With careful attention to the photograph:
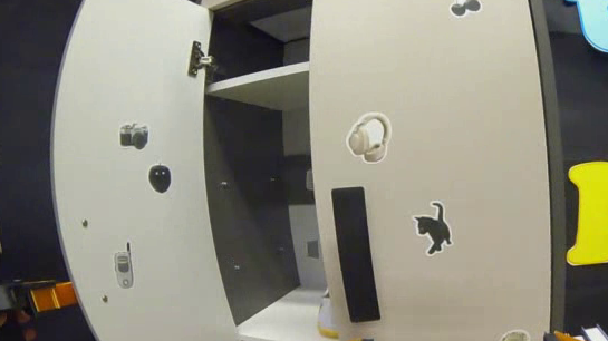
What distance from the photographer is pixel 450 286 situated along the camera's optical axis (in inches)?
14.25

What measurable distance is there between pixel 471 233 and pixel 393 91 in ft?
0.651

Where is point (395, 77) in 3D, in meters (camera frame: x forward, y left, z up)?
(0.369, -0.094, 0.115)

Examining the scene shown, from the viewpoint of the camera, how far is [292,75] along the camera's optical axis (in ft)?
1.717

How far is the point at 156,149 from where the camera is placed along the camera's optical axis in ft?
1.521

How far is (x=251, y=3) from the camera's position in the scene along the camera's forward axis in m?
0.543

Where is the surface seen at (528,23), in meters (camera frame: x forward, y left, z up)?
(0.338, -0.251, 0.211)

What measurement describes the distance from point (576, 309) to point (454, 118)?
0.900m

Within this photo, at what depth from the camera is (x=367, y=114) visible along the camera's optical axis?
1.229ft

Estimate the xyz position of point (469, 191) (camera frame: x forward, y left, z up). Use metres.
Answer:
(0.356, -0.177, -0.026)

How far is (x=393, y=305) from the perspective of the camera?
0.375 metres

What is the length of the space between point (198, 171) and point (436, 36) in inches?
15.65

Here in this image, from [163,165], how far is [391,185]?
1.020 ft

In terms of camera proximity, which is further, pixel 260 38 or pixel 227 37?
pixel 260 38

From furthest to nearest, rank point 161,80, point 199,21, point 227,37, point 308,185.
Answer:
point 308,185
point 227,37
point 199,21
point 161,80

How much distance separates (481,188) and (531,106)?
0.414 feet

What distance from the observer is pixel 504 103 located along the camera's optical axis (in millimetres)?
346

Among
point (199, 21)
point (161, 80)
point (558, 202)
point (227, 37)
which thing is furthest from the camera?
point (227, 37)

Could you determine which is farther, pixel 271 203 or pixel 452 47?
pixel 271 203

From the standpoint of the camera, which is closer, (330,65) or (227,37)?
(330,65)

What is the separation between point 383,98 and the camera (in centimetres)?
37.2

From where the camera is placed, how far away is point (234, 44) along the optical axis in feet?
2.059

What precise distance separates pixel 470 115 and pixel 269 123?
1.564 feet
